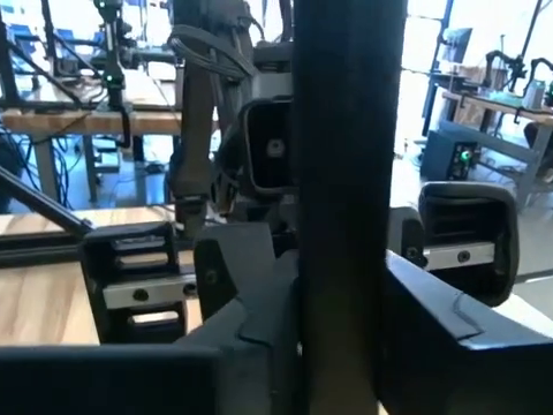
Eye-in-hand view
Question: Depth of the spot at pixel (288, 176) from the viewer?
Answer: 16.9 centimetres

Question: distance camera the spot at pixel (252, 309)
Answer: 7.1 centimetres

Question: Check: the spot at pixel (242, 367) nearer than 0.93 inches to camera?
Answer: no

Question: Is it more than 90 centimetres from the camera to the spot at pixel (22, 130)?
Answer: yes

